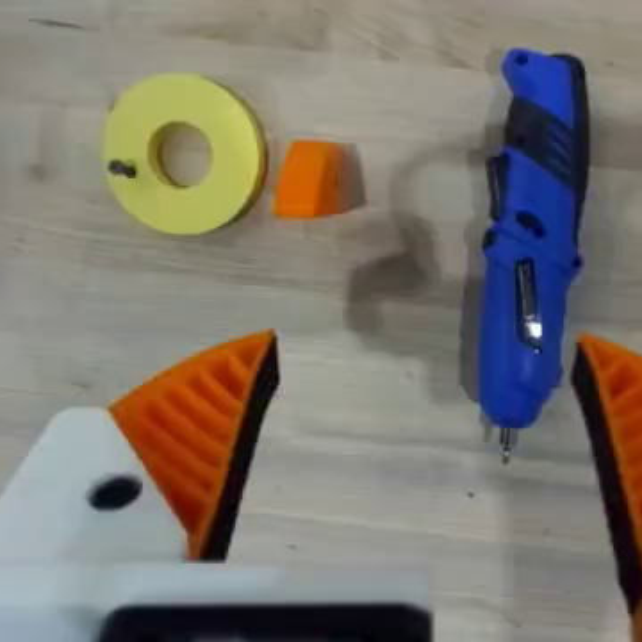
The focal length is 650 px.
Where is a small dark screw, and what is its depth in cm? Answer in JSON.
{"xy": [118, 170], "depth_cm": 36.2}
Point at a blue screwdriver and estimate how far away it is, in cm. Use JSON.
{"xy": [528, 252], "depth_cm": 34.8}
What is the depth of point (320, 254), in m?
0.391
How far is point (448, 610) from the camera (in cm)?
42.9
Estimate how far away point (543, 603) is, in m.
0.427
